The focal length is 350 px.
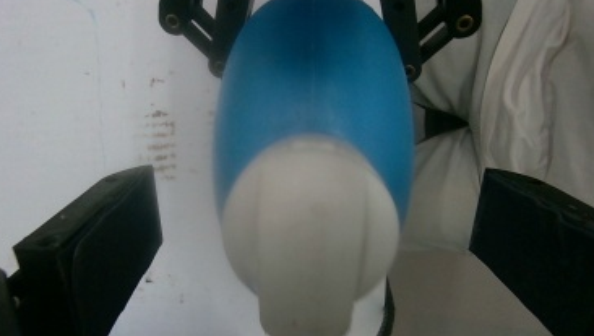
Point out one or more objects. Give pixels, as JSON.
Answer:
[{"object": "white cap", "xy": [307, 237]}]

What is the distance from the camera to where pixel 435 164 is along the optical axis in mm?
514

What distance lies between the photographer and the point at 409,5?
0.097 metres

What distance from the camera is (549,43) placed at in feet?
1.404

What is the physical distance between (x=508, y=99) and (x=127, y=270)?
480 millimetres

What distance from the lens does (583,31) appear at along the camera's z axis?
0.406 metres

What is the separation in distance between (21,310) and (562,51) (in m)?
0.536

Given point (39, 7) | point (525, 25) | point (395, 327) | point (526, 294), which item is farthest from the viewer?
point (395, 327)

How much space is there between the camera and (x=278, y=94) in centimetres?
8.4

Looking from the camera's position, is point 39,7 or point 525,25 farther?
point 525,25

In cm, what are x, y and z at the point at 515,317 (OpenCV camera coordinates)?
(65.1, 44.7, 107.3)

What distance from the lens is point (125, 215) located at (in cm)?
7.8

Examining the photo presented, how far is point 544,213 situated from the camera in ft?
0.241

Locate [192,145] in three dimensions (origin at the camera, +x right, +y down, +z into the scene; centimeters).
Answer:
(-10.9, -2.3, 36.0)

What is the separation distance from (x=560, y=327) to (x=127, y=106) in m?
0.376

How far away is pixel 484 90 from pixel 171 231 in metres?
0.431

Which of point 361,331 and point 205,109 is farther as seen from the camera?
point 361,331

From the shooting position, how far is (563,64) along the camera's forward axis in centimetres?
41.9
